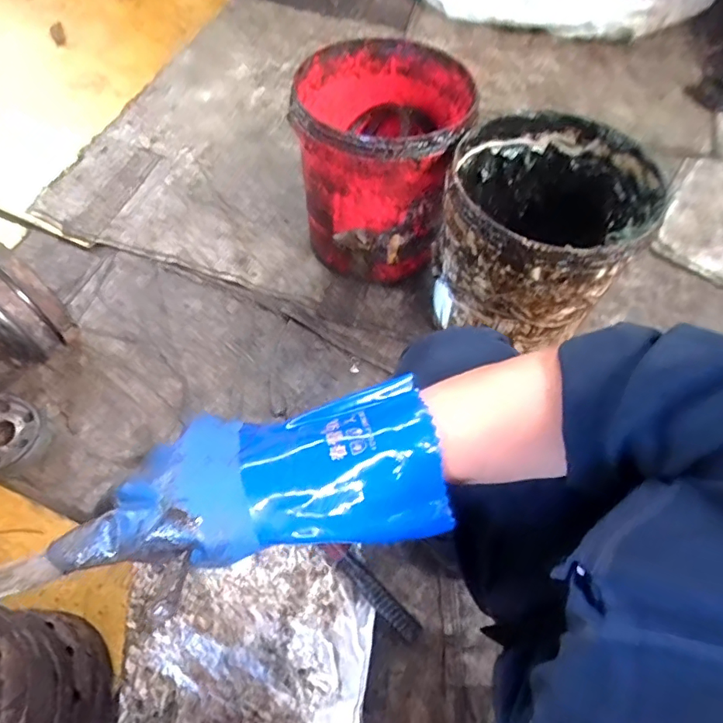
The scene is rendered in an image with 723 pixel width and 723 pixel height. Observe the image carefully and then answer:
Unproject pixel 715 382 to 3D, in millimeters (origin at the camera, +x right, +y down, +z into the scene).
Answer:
(189, 11, 275)

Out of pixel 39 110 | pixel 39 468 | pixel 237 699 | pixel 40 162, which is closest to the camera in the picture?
pixel 237 699

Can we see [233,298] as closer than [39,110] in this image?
Yes

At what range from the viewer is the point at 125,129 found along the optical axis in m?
1.248

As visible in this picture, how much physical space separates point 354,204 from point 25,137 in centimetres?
109.6

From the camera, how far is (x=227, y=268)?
3.358ft

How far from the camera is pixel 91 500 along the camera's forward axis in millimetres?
795

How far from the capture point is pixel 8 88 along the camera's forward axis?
1.492 m

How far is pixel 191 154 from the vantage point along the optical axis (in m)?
1.216

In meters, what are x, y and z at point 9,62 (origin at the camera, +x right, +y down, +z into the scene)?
(-1.035, -0.880, 1.518)

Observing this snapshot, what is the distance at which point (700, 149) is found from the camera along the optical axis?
130.6 centimetres

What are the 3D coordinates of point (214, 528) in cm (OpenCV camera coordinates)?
(-8.4, 9.5, 29.3)

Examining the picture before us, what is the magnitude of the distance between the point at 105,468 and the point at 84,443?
59 millimetres

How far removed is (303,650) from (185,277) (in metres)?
0.697

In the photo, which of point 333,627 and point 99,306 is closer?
point 333,627

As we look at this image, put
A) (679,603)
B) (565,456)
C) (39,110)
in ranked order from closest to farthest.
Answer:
1. (679,603)
2. (565,456)
3. (39,110)

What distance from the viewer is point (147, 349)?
0.930 m

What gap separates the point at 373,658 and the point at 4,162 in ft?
4.691

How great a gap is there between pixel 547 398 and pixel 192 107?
4.245ft

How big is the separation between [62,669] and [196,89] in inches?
50.50

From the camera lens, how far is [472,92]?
86.7 cm

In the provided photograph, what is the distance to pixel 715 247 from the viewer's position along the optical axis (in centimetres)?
105.1

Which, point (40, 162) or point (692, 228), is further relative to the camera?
point (40, 162)
